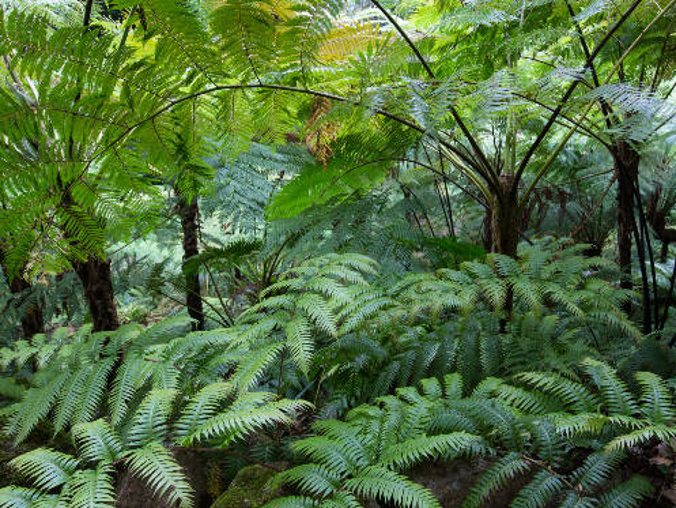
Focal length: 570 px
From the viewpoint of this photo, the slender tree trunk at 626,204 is 3.56 meters away.
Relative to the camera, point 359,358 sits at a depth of 2.82 meters.
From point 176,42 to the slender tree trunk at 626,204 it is 2.66 meters.
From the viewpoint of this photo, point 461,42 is 3.47 meters away.
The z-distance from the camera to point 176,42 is 2.36 meters.
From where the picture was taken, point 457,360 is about 2.84 meters away.
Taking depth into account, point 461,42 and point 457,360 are 1.96 meters apart.
